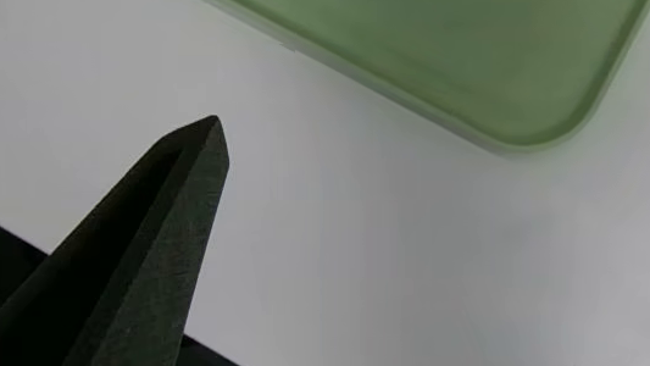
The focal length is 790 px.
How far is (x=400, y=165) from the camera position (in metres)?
0.358

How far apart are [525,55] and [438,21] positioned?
0.042 meters

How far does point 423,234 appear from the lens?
1.161ft

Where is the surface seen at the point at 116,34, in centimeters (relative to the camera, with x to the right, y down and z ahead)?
(-9.6, -7.0, 39.3)

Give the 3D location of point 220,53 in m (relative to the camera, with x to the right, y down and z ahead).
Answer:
(-0.047, -0.061, 0.380)

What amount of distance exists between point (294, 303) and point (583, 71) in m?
0.167

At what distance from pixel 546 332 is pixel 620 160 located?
3.25 inches

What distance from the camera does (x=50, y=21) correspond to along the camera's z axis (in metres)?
0.402

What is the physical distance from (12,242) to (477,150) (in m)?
0.335

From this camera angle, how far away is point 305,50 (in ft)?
1.206

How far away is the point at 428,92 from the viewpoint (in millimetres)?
354

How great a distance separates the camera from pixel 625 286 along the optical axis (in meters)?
0.331

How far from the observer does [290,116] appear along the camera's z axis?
371 millimetres

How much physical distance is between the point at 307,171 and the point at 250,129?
0.033m

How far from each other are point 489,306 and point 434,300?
2.5 centimetres

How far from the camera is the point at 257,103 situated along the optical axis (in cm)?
37.5

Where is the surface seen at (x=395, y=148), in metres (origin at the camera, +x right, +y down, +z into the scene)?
(0.033, -0.016, 0.358)

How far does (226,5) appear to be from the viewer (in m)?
0.372
